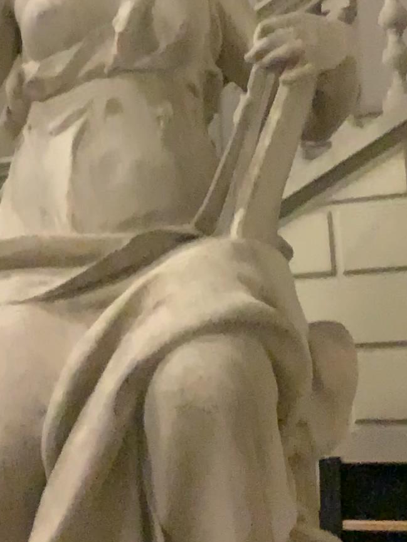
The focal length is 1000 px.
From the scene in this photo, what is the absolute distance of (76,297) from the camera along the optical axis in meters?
2.48

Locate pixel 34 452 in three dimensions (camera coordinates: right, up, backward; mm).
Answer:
(-358, -381, -2167)

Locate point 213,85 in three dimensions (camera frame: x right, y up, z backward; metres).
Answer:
(0.03, 0.53, -2.85)

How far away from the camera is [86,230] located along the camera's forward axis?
2580mm

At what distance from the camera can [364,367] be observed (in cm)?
413

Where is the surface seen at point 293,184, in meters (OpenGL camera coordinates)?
(0.38, 0.36, -4.21)

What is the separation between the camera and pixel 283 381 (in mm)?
2213

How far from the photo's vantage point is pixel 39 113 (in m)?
2.75

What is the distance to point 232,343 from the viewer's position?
208 cm

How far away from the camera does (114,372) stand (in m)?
2.10

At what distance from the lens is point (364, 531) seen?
11.4 feet

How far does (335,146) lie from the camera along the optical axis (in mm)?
4167
